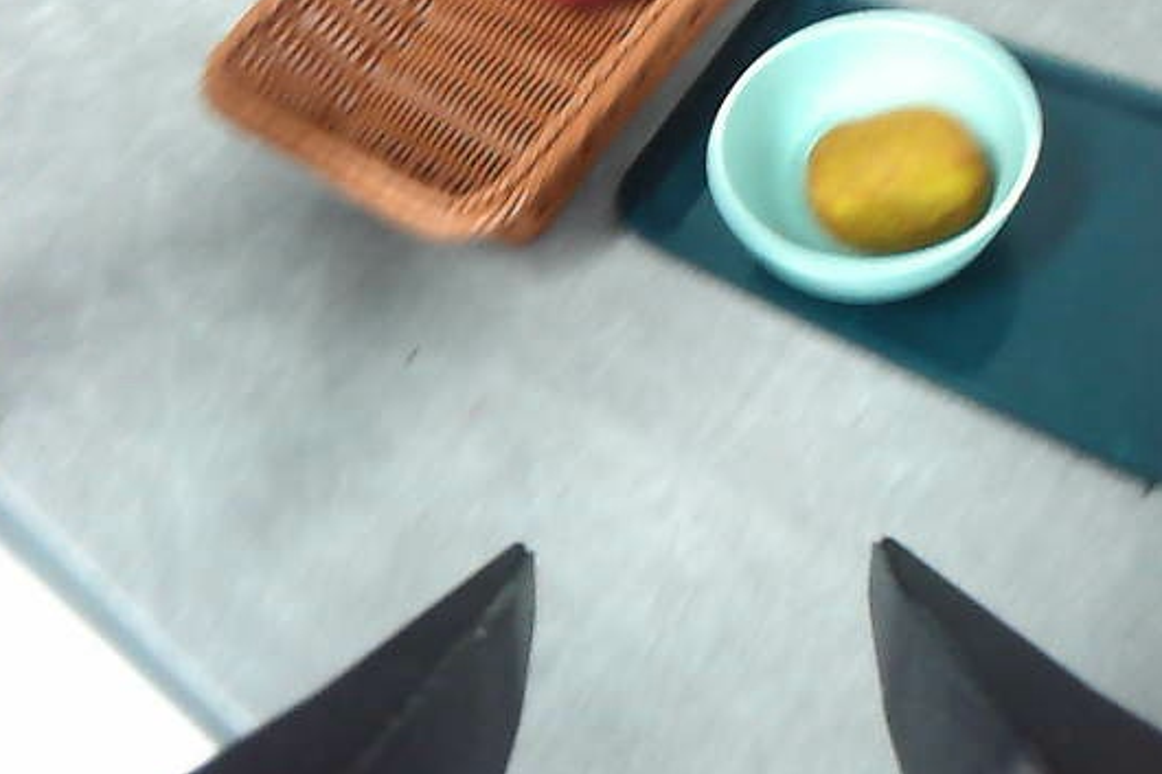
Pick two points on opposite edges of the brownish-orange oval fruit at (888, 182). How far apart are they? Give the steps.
Actual span: about 7.0 cm
Endpoints: (809, 206), (987, 154)
Span in pixels = sqrt((987 - 809)^2 + (206 - 154)^2) = 185 px
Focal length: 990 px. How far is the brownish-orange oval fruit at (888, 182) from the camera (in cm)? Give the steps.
Distance = focal length * actual span / span in pixels = 990 * 7.0 / 185 = 37.5 cm
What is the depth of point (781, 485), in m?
0.378
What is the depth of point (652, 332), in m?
0.421
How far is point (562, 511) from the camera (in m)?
0.391
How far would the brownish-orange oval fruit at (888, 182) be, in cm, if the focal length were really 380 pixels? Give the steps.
Distance = focal length * actual span / span in pixels = 380 * 7.0 / 185 = 14.4 cm
